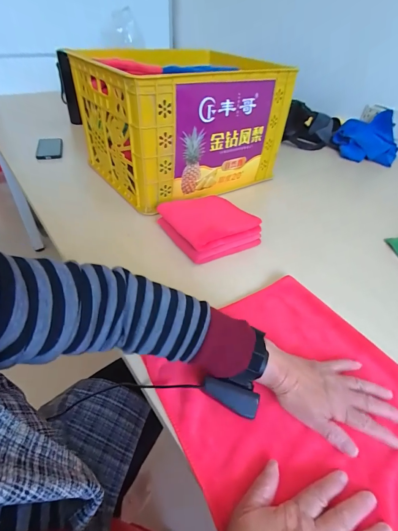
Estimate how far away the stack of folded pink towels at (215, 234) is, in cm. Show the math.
Edges: (165, 232), (261, 220)
Actual size: about 21.3 cm
Size in pixels = sqrt((261 - 165)^2 + (232 - 220)^2) = 97 px
Focal length: about 290 px
Depth = focal length * actual size / size in pixels = 290 * 21.3 / 97 = 63.7 cm
